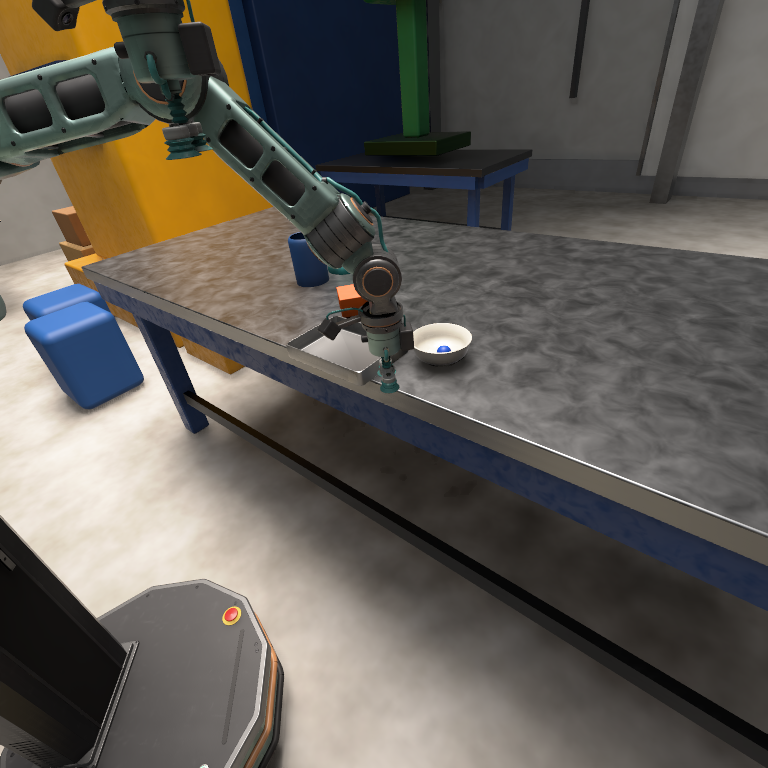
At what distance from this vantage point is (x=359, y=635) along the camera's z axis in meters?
1.28

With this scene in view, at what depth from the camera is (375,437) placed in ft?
6.54

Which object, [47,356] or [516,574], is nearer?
[516,574]

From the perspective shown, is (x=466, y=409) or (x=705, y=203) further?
(x=705, y=203)

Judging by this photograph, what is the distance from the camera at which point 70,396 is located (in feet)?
7.89

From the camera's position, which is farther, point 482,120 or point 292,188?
point 482,120

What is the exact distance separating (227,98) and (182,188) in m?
2.71

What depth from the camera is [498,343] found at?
0.92 m

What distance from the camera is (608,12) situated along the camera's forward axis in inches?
180.04

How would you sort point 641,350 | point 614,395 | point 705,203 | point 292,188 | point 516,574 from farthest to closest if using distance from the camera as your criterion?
point 705,203 > point 516,574 > point 641,350 > point 614,395 > point 292,188

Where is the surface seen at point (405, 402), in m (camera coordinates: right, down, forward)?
(0.041, 0.035, 0.813)

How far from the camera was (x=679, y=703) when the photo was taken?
902 millimetres

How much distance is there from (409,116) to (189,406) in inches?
107.37

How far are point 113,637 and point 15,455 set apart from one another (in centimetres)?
165.7

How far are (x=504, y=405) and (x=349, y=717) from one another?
0.95 metres

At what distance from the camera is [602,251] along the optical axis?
1301 millimetres

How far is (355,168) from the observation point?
11.357 ft

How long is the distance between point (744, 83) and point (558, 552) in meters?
5.19

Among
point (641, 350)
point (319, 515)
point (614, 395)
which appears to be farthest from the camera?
point (319, 515)

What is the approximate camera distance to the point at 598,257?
126.4 centimetres

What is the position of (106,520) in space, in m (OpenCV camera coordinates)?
(-1.119, 0.551, 1.736)

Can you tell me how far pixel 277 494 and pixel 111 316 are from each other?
1428mm

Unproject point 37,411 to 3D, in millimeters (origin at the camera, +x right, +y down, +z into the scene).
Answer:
(-1965, 156, 2440)
